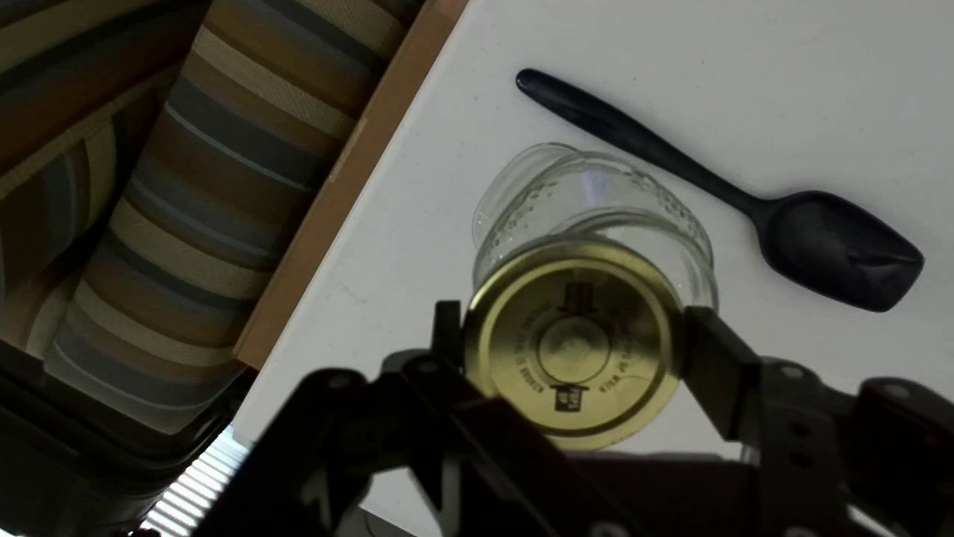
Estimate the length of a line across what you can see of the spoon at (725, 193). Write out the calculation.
Real size: about 24.6 cm
Edges: (522, 92), (911, 286)
Size in the image = sqrt((911 - 522)^2 + (286 - 92)^2) = 435 px
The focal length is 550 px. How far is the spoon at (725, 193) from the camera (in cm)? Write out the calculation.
Distance = focal length * real size / size in the image = 550 * 24.6 / 435 = 31.1 cm
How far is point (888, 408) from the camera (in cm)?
10.9
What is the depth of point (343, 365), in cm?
36.2
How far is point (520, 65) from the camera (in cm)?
30.9
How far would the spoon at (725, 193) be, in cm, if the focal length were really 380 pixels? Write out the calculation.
Distance = focal length * real size / size in the image = 380 * 24.6 / 435 = 21.5 cm
